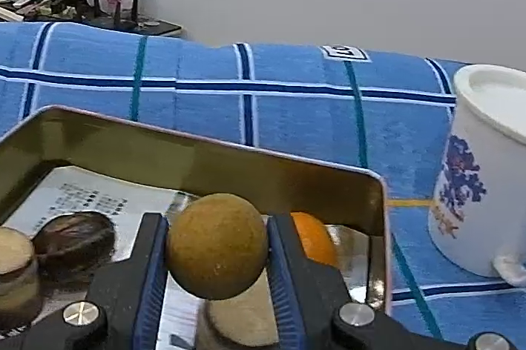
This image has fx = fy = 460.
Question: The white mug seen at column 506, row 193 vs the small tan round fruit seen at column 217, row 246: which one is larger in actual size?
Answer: the white mug

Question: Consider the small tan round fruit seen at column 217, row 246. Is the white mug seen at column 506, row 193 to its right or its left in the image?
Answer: right

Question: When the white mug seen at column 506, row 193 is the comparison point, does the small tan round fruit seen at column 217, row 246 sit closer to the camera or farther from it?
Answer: closer

